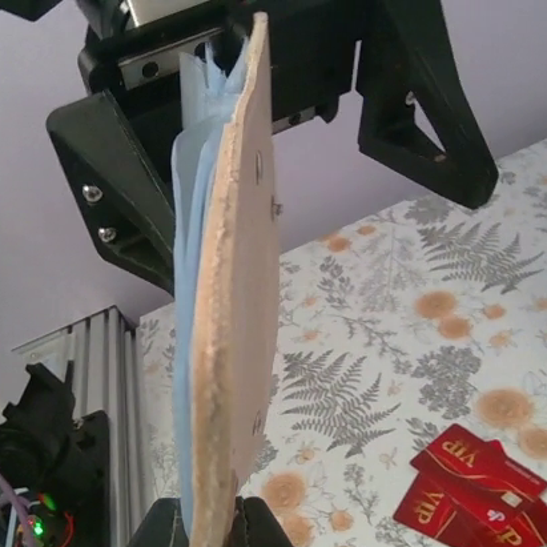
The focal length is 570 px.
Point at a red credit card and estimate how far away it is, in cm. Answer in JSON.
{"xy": [429, 513], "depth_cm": 42.7}
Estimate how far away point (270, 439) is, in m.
0.540
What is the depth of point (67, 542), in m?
0.522
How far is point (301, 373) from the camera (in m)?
0.588
